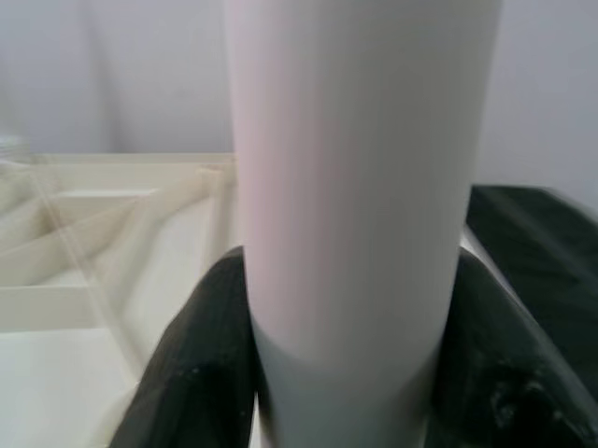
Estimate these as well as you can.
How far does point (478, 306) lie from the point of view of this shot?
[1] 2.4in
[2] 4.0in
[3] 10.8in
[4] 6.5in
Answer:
[1] 2.4in
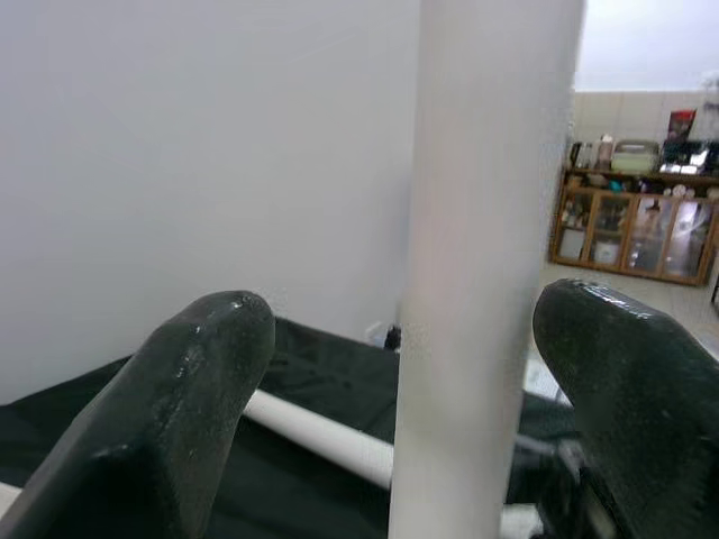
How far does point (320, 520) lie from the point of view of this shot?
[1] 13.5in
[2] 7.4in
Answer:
[1] 13.5in
